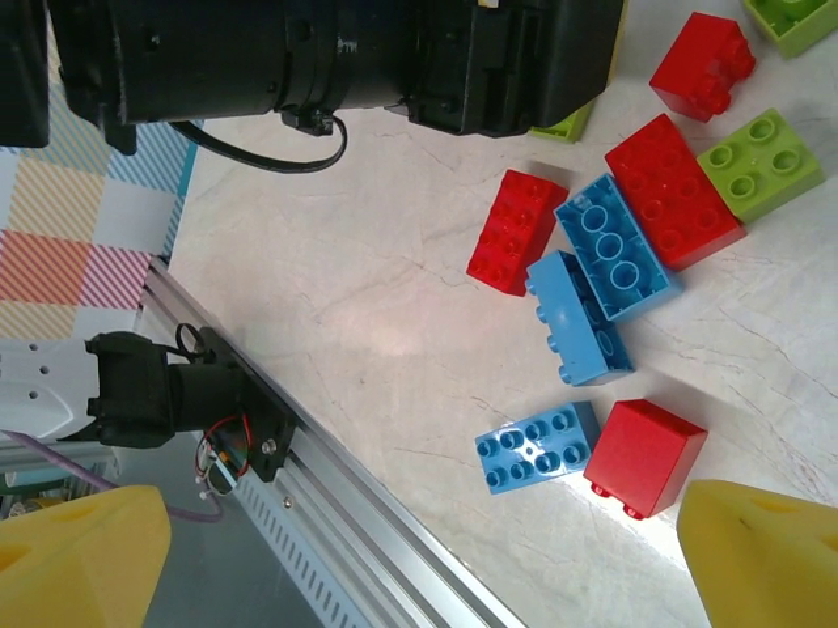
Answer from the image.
### Would nudging the flat blue brick near (537, 449) a little to the right in the camera's view make the gap between the flat blue brick near (537, 449) and the gripper larger or smaller?
larger

### If you cut the picture in two and binned the half with the red brick near (644, 458), which half, left or right, did you bin?
right

